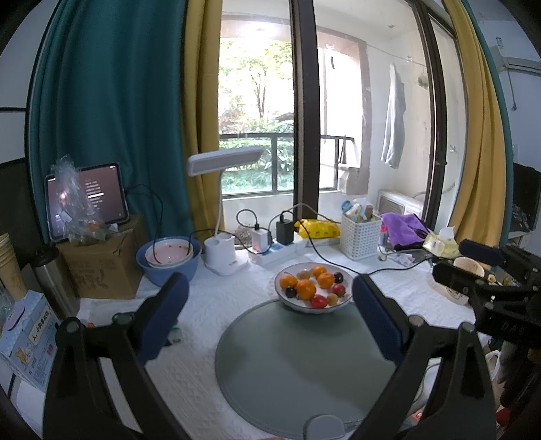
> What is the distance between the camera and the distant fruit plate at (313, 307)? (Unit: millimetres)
391 mm.
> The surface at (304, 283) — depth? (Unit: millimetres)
414 mm.
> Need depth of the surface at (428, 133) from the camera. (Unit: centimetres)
105.7 cm.
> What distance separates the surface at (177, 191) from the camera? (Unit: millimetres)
513 mm.
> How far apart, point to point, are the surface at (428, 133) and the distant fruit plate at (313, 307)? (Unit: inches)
56.3 in.
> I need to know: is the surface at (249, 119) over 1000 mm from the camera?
No.
